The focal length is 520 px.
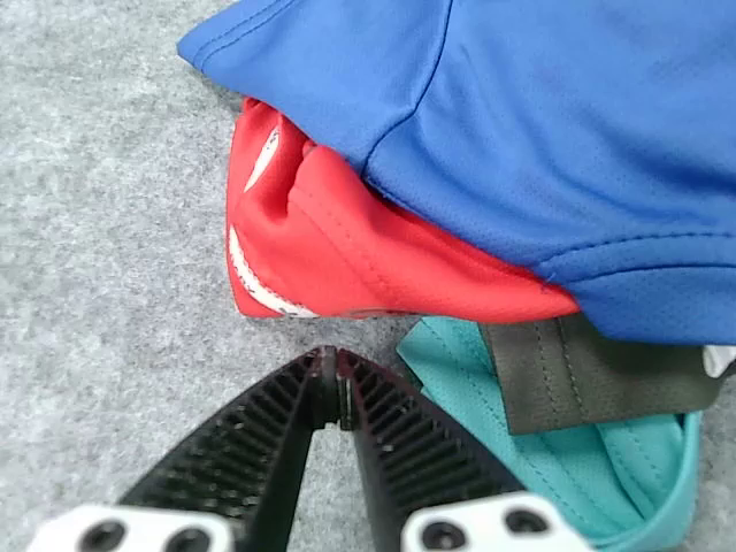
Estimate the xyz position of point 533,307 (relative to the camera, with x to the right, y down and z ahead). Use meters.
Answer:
(0.041, 0.009, 0.123)

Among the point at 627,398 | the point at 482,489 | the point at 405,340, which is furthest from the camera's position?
the point at 405,340

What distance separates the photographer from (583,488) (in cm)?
13.5

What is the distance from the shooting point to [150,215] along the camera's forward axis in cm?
17.2

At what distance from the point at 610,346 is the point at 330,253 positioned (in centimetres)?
7.0

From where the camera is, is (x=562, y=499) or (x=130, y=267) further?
(x=130, y=267)

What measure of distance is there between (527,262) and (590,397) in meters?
0.035

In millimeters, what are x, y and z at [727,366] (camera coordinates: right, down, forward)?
(83, 21, 117)

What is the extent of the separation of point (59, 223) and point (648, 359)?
17.6cm

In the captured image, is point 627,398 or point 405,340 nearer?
point 627,398

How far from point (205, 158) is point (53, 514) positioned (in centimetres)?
11.5

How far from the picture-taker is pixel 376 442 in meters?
0.094

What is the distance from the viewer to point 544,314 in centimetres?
12.3

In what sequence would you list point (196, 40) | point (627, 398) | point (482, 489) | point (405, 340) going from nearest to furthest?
point (482, 489) < point (627, 398) < point (405, 340) < point (196, 40)

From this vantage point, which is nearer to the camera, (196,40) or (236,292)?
(236,292)

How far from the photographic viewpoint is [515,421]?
0.130 m

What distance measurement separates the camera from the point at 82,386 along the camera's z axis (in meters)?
0.154

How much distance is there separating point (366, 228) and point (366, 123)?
0.119 feet

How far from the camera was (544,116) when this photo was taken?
0.443ft

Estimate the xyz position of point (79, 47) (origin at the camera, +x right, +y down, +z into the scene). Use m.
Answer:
(-0.103, -0.083, 0.195)

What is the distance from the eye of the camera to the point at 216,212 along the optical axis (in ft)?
0.566

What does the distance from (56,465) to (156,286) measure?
5.7 cm

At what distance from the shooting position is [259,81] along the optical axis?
0.164 m
